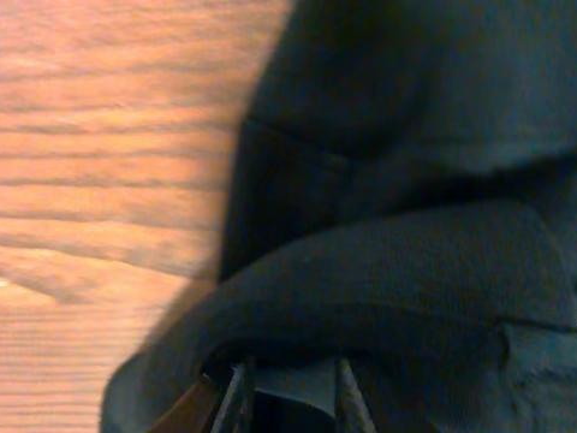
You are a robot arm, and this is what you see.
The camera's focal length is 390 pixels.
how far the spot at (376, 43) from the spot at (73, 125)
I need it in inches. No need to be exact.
4 inches
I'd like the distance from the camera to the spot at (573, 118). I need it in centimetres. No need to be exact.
13 centimetres
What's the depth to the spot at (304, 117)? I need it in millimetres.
137 millimetres
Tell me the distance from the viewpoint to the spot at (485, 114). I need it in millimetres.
131 millimetres
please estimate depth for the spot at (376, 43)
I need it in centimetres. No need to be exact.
13 centimetres
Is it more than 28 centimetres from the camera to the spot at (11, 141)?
no
